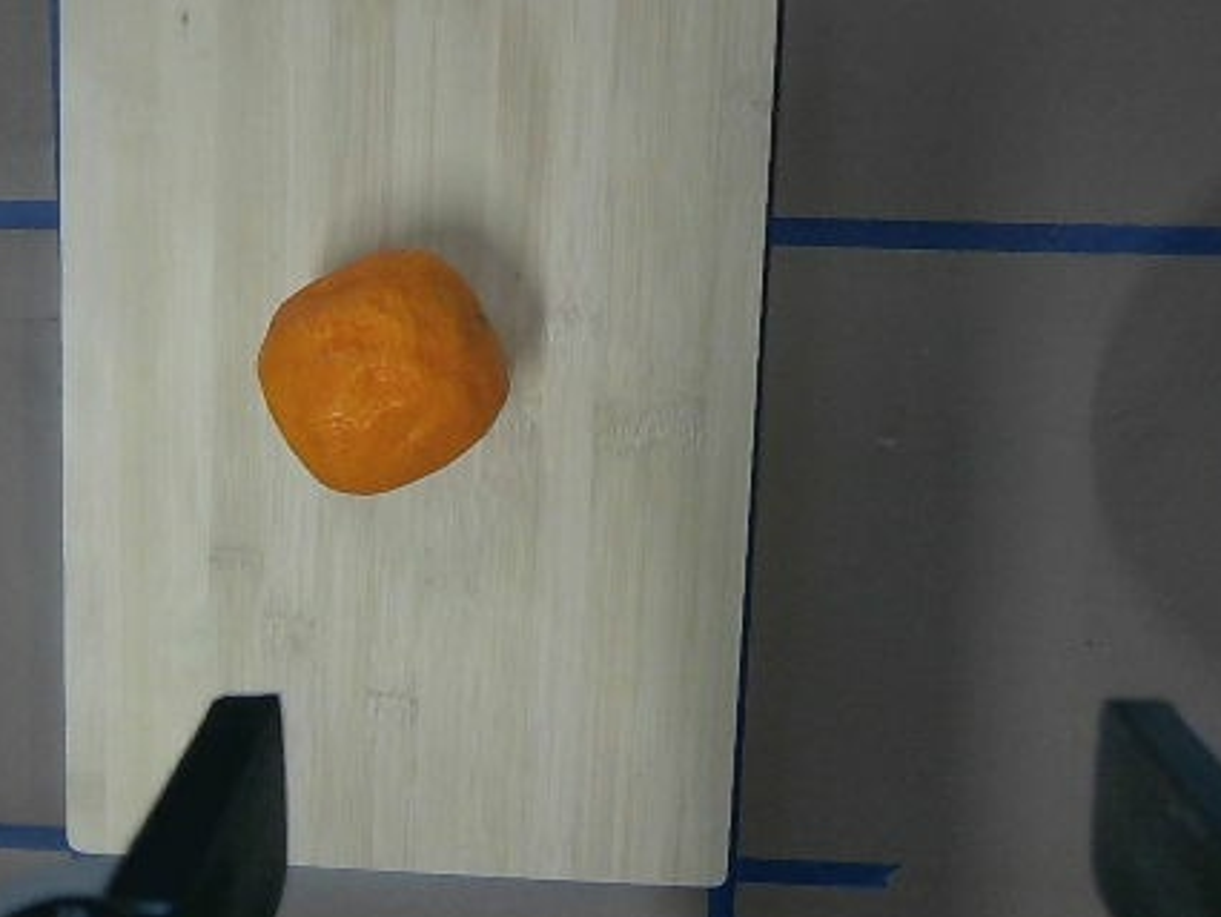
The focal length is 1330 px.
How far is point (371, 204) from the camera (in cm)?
45.6
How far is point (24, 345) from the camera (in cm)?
47.8
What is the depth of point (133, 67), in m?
0.46
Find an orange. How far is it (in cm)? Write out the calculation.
Position in the image: (388, 373)
Opposite edges: (280, 428), (487, 317)
Size in pixels = √((487 − 280)² + (428 − 317)²) = 235 px
True size ≈ 7.2 cm
Depth = focal length × true size ÷ size in pixels = 1330 × 7.2 ÷ 235 = 40.7 cm
